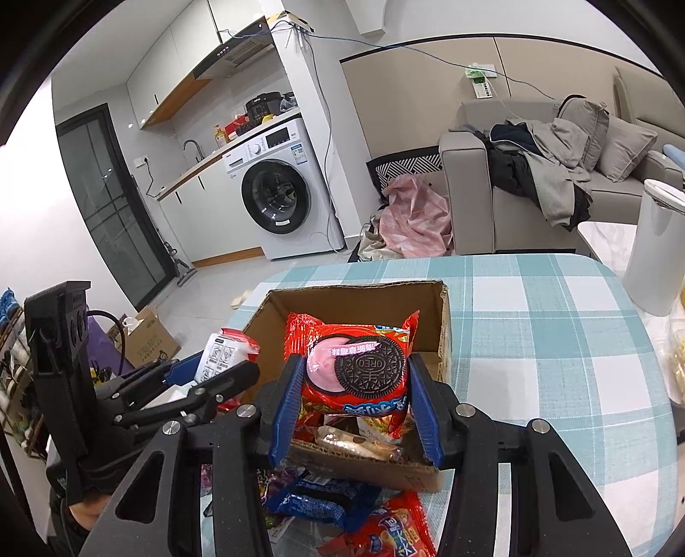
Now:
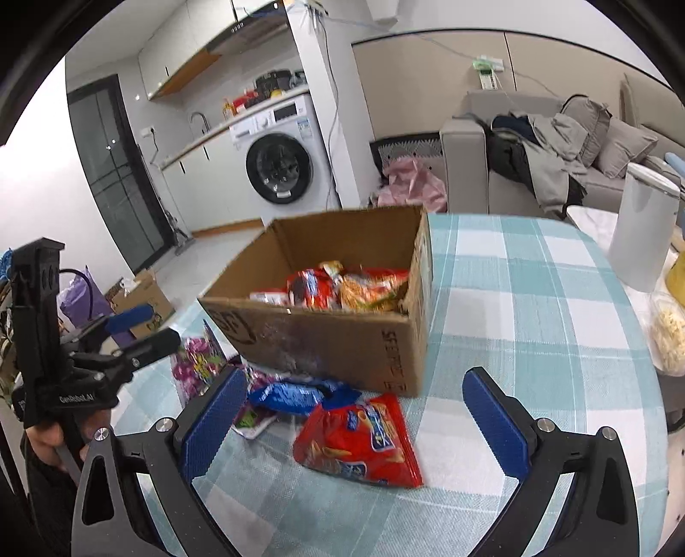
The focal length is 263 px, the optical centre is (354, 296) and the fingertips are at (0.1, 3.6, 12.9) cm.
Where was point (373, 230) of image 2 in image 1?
[386, 306]
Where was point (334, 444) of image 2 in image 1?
out of view
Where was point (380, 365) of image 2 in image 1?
[400, 480]
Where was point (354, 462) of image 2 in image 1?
out of view
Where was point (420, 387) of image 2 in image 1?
[441, 486]
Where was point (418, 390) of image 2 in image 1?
[438, 488]
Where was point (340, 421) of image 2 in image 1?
[364, 549]
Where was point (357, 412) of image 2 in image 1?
[379, 535]
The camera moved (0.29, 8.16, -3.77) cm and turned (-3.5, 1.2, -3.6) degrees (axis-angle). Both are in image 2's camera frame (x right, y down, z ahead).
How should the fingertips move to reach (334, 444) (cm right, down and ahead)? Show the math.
In image 1: out of view, so can't triangulate
Depth: about 16.7 cm
Right of the camera: about -1.4 cm
Down from the camera: about 10.7 cm
Offset = (right, down, depth) - fingertips = (-1.4, 10.7, 16.7) - (0.1, 3.6, 12.9) = (-1.5, 7.1, 3.8) cm
Between the fingers? no
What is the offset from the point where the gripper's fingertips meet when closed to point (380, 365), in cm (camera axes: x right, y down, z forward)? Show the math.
In image 1: (400, 480)
Lens distortion: too large to triangulate
Depth: about 21.5 cm
Right of the camera: about 2.2 cm
Down from the camera: about 5.8 cm
Offset = (right, down, depth) - fingertips = (2.2, 5.8, 21.5) - (0.1, 3.6, 12.9) = (2.1, 2.2, 8.6) cm
Between the fingers? no
